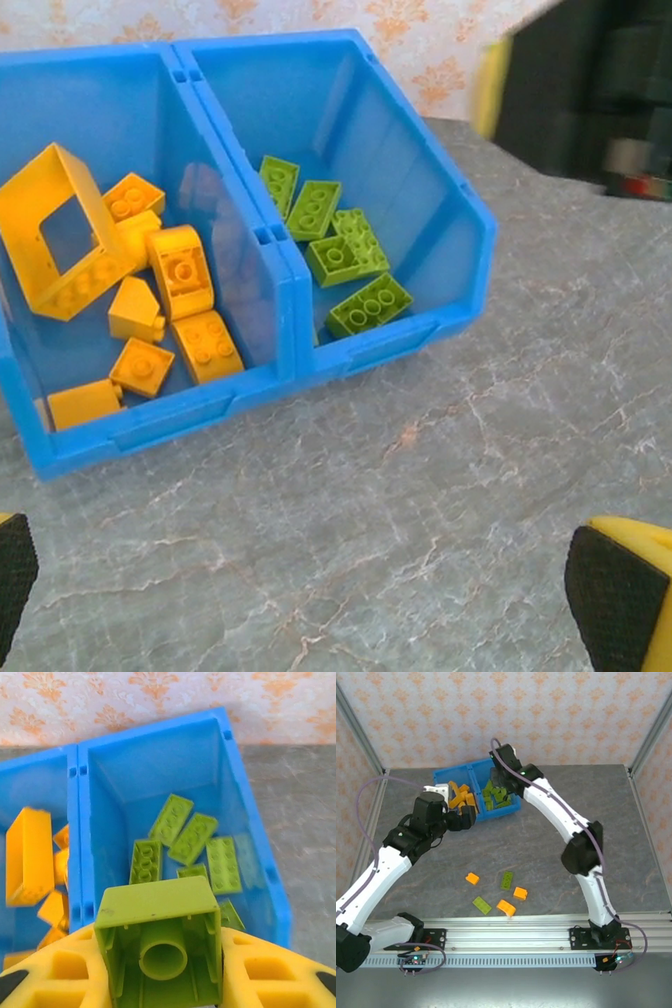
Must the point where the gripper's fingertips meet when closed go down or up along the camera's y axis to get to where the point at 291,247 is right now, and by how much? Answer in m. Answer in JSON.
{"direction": "up", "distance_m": 0.085}

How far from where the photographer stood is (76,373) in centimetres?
34.4

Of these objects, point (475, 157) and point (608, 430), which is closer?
point (608, 430)

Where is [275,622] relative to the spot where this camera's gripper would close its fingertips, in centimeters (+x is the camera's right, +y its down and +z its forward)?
(-3.0, 13.1, 22.3)

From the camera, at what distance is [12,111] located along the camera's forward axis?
1.093ft

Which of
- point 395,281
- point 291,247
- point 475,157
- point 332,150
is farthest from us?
point 475,157

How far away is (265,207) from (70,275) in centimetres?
12.7

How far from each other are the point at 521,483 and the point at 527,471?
0.038ft

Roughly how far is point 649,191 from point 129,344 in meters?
0.293

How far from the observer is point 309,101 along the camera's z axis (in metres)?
0.456

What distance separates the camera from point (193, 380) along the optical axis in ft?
1.194

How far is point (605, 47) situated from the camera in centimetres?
17.7

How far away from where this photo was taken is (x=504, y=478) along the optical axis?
40.8 cm

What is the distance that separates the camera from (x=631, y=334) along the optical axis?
0.520 meters

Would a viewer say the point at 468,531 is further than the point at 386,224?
No

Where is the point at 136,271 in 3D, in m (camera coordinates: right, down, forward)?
(-0.143, -0.046, 0.384)

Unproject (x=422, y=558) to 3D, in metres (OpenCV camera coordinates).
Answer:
(0.055, 0.144, 0.361)

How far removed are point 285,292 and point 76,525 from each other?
18.2cm

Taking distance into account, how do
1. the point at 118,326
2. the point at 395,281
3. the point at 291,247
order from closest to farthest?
the point at 291,247, the point at 118,326, the point at 395,281

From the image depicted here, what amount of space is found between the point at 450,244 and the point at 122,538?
28.7cm

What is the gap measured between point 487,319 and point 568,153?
0.299 m

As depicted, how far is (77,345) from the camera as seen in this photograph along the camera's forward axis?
0.353 metres

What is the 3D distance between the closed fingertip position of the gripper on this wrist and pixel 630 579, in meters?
0.049

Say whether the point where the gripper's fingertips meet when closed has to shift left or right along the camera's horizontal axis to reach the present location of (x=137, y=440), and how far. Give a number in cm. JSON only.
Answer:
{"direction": "left", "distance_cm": 10.7}

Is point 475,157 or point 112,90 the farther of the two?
point 475,157

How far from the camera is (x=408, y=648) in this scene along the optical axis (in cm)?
33.2

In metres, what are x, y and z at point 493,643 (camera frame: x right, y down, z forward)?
(0.098, 0.192, 0.348)
